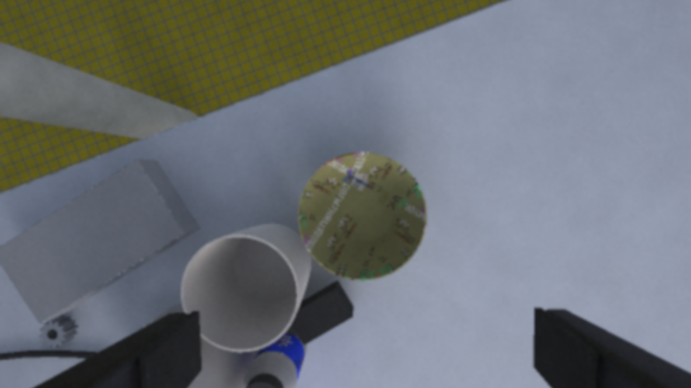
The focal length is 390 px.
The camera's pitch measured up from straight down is 4 degrees.
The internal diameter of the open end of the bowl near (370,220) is 10.5 centimeters.
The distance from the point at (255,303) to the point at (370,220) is 13.4 centimeters.
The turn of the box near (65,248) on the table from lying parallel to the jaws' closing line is 31 degrees.
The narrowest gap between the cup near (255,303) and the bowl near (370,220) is 0.7 centimeters.
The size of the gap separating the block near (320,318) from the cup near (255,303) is 0.7 centimeters.
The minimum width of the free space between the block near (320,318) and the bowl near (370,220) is 2.3 centimeters.
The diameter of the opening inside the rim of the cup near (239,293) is 8.3 centimeters.
